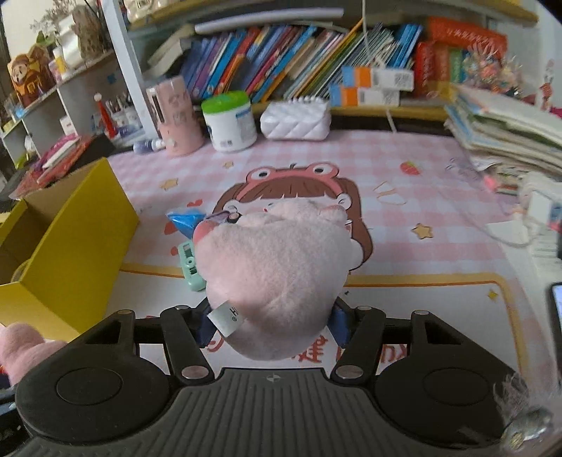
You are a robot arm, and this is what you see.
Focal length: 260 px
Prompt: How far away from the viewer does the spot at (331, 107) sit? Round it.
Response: 48 cm

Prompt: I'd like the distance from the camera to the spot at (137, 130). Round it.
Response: 74 cm

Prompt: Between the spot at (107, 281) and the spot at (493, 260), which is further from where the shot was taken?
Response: the spot at (107, 281)

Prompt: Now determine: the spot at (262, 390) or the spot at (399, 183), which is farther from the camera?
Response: the spot at (399, 183)

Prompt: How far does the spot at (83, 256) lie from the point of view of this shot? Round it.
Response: 24 cm

